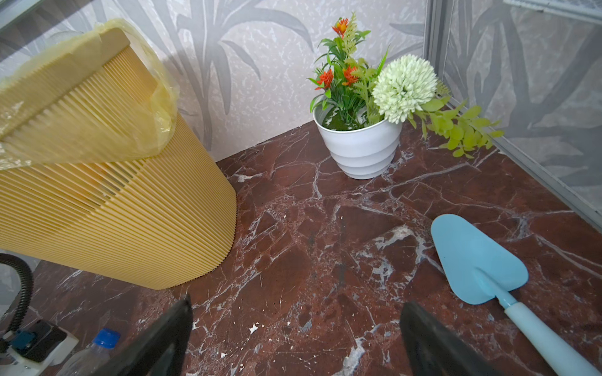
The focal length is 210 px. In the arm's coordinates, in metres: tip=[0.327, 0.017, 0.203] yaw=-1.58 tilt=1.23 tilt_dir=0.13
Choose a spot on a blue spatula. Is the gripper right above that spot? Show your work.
Blue spatula: pixel (486, 272)
Spot straight below the gripper: (357, 358)
Error right in the picture ~ 0.152 m
Error up in the picture ~ 0.063 m
Picture right, in the arm's axes = (cos(yaw), sin(yaw)) = (cos(-1.58), sin(-1.58)) = (-0.009, -1.000)
Picture up, in the arm's axes = (-sin(yaw), cos(yaw)) = (1.000, -0.009)
Move = error right * picture right + error up * picture up = 0.152 * (-0.009, -1.000) + 0.063 * (1.000, -0.009) = (0.062, -0.153) m
New position = tip + move = (0.327, 0.017) + (0.062, -0.153) = (0.389, -0.136) m
Length of the move = sqrt(0.062**2 + (-0.153)**2) = 0.165 m
Lined up (within 0.02 m)? 0.165 >= 0.02, so no
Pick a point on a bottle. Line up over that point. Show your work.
Bottle: pixel (92, 357)
Spot straight below the gripper: (357, 358)
Error right in the picture ~ -0.376 m
Error up in the picture ~ 0.014 m
Picture right, in the arm's axes = (cos(yaw), sin(yaw)) = (cos(-1.58), sin(-1.58)) = (-0.009, -1.000)
Picture up, in the arm's axes = (-sin(yaw), cos(yaw)) = (1.000, -0.009)
Move = error right * picture right + error up * picture up = -0.376 * (-0.009, -1.000) + 0.014 * (1.000, -0.009) = (0.017, 0.376) m
New position = tip + move = (0.327, 0.017) + (0.017, 0.376) = (0.344, 0.393) m
Length of the move = sqrt(0.017**2 + 0.376**2) = 0.376 m
Lined up to begin with (within 0.02 m)? 0.376 >= 0.02, so no
